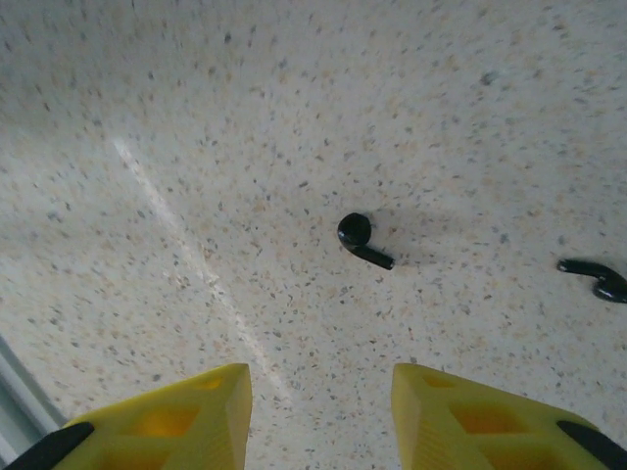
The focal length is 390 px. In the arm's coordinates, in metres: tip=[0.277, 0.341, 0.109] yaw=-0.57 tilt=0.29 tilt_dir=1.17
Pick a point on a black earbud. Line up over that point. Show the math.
Black earbud: at (354, 229)
Where the gripper would land: (329, 275)
Error right in the picture ≈ 0.011 m
Error up in the picture ≈ 0.024 m
Picture right, in the arm's axes = (cos(yaw), sin(yaw)) = (cos(-0.57), sin(-0.57)) = (0.842, -0.540)
Picture up, in the arm's axes = (-sin(yaw), cos(yaw)) = (0.540, 0.842)
Move = error right × picture right + error up × picture up = 0.011 × (0.842, -0.540) + 0.024 × (0.540, 0.842) = (0.022, 0.014) m
New position = tip + move = (0.277, 0.341) + (0.022, 0.014) = (0.299, 0.355) m
Length of the move = √(0.022² + 0.014²) = 0.026 m
Lined up before moving (within 0.02 m)? 0.026 ≥ 0.02, so no
